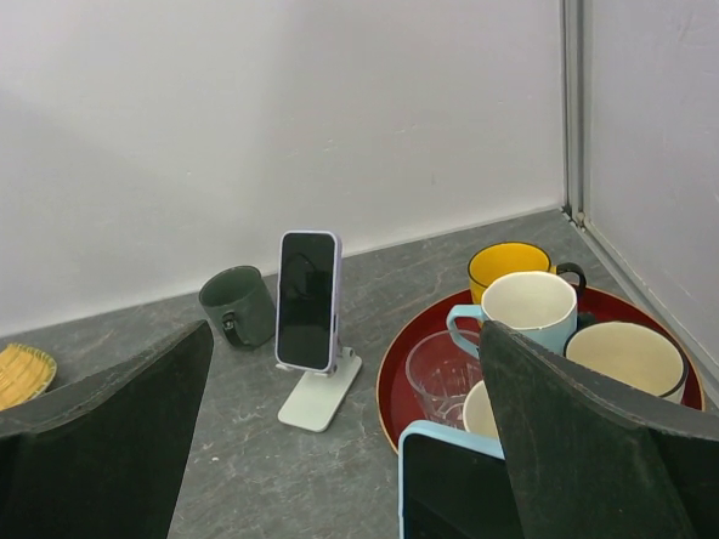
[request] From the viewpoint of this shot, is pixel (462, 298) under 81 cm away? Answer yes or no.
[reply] Yes
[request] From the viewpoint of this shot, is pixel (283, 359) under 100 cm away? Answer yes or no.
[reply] Yes
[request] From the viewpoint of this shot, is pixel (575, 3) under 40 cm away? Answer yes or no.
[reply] No
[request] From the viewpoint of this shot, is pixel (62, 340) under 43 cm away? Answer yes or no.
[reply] No
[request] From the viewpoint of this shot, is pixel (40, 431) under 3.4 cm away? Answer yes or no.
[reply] No
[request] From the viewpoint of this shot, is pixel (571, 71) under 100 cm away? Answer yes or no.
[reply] Yes
